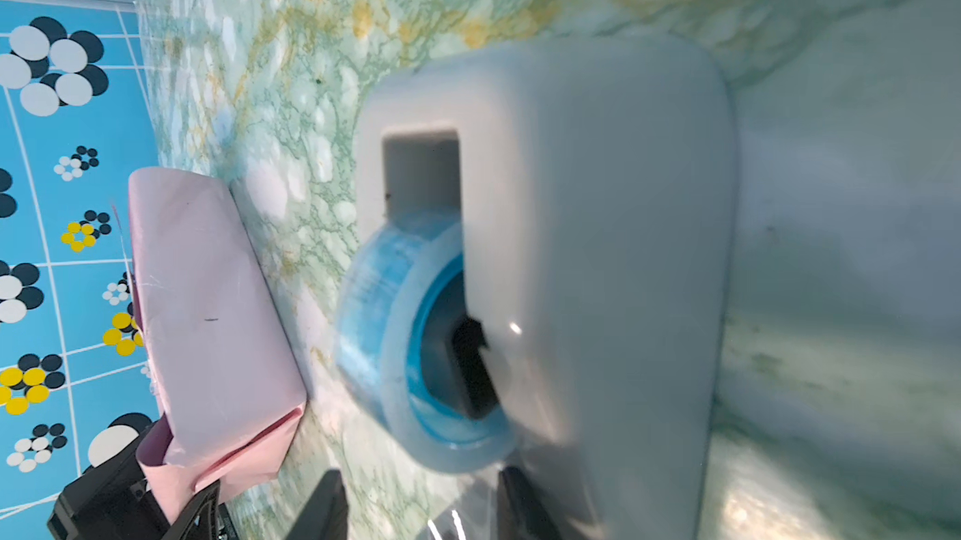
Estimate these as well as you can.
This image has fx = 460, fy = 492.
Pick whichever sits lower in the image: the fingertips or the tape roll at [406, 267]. the fingertips
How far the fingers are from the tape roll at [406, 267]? about 51 millimetres
